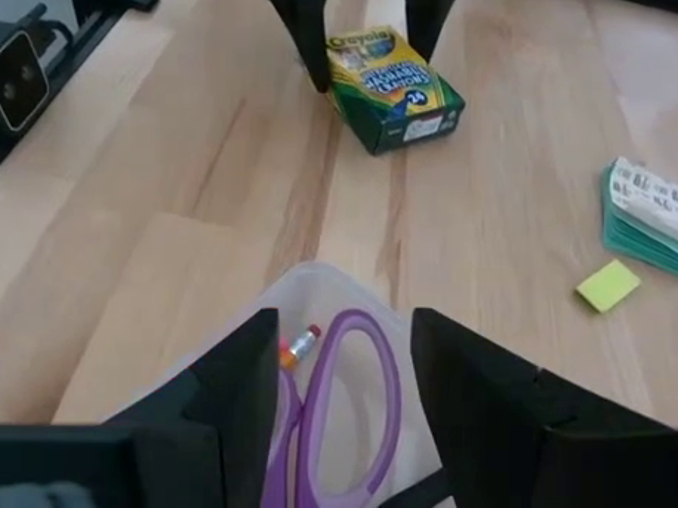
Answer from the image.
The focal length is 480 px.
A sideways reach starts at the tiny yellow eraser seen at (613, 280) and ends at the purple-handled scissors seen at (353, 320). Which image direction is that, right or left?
left
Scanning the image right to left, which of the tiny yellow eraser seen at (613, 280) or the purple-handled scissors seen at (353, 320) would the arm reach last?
the purple-handled scissors
